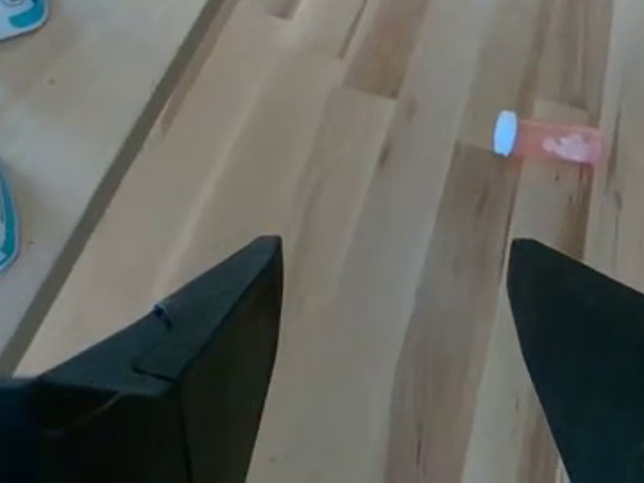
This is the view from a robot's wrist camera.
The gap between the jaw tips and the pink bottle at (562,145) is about 29 centimetres.
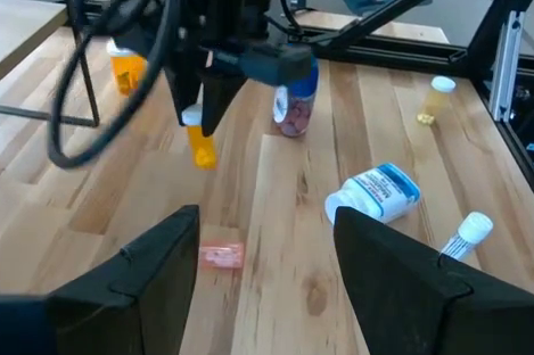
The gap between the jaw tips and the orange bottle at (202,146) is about 26 centimetres.
